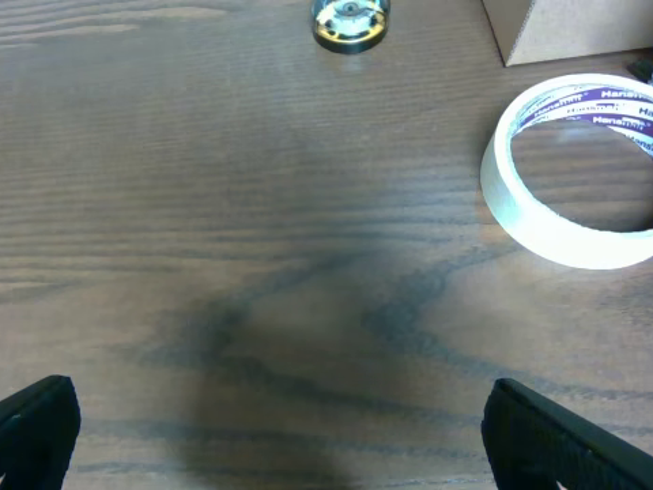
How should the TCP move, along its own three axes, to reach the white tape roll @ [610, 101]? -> It's 15.9 cm right, 4.2 cm up and 14.7 cm forward.
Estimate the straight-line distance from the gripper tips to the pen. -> Distance is 26.8 cm.
